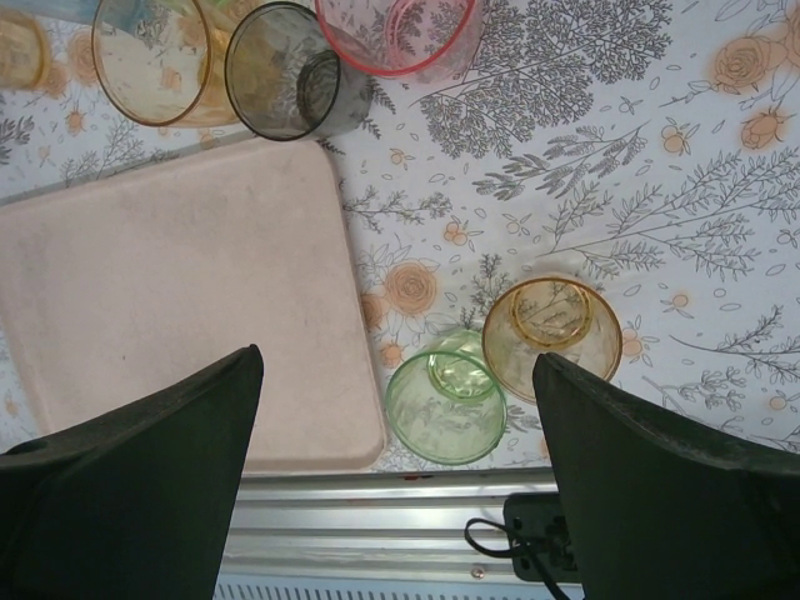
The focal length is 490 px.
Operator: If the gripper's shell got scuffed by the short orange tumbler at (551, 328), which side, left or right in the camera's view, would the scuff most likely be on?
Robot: right
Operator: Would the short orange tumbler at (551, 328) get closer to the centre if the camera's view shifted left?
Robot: no
